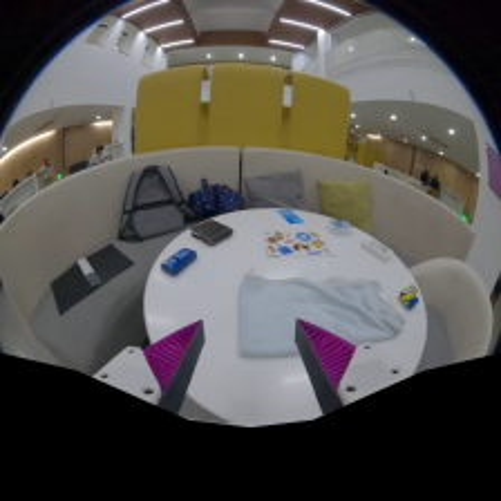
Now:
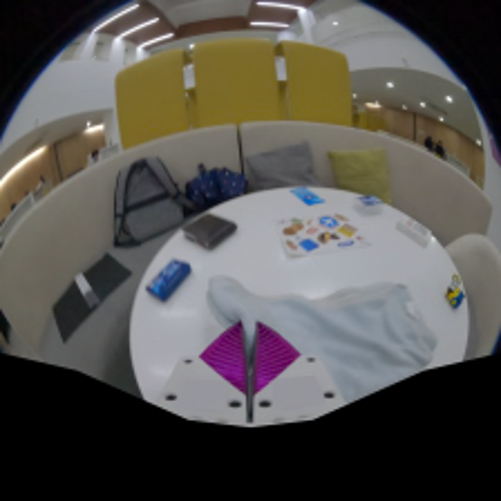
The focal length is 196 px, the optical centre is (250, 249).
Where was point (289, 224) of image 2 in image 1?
[272, 235]
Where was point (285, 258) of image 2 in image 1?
[265, 256]
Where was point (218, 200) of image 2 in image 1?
[215, 212]
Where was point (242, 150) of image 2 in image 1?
[242, 172]
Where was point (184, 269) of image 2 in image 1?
[192, 255]
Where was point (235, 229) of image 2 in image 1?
[232, 233]
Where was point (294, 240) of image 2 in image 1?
[274, 246]
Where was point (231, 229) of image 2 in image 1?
[228, 232]
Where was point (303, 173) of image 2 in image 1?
[292, 198]
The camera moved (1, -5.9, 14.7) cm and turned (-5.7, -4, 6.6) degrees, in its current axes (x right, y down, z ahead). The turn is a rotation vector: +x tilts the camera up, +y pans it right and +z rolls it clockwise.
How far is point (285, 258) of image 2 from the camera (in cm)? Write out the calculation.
In image 1: (265, 256)
Lens distortion: small
With the camera's turn undone = (265, 256) rotated by (5.7, 4, -6.6) degrees = (278, 234)
Parallax in y = 234 − 258 = -24 px
Pixels from centre = 234 − 249 = -15 px
Depth = (focal length × move down − pixels from centre × move ahead) ÷ parallax = (196 × (-5.9) − (-15) × 14.7) ÷ (-24) = (-1156.4 − (-220.5)) ÷ (-24) = -935.9 ÷ (-24) = 39.0 cm
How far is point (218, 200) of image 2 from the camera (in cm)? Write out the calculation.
In image 1: (215, 212)
Lens distortion: small
With the camera's turn undone = (215, 212) rotated by (5.7, 4, -6.6) degrees = (223, 195)
Parallax in x = 223 − 218 = 5 px, too small to triangulate
Estimated depth ≈ 108.1 cm
